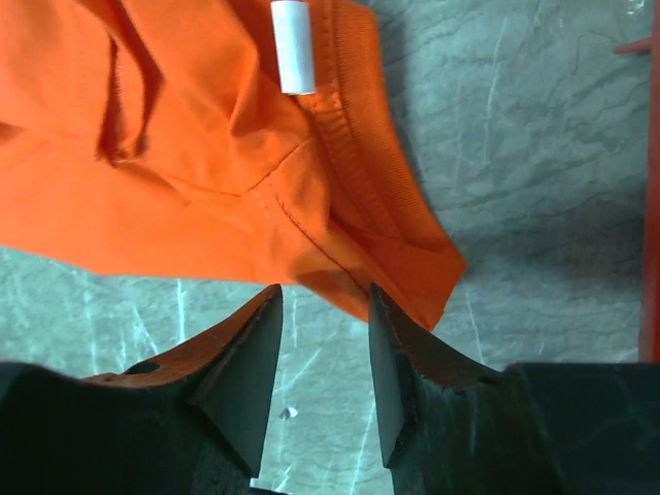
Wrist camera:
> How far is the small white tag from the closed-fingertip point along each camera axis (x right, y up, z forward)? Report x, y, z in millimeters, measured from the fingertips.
(-9, 76, -26)
